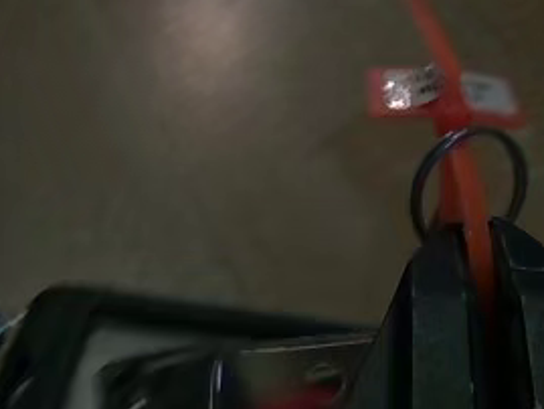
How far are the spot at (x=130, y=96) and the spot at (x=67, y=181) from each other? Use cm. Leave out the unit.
5.0

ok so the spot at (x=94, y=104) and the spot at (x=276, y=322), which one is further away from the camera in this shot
spot at (x=94, y=104)

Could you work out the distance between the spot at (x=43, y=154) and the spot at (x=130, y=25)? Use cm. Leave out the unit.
8.6

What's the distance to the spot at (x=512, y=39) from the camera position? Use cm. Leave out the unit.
39.2

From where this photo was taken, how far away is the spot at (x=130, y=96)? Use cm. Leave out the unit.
31.1

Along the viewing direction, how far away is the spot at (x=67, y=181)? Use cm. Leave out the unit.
27.4

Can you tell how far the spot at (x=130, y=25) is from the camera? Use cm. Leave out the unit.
34.5

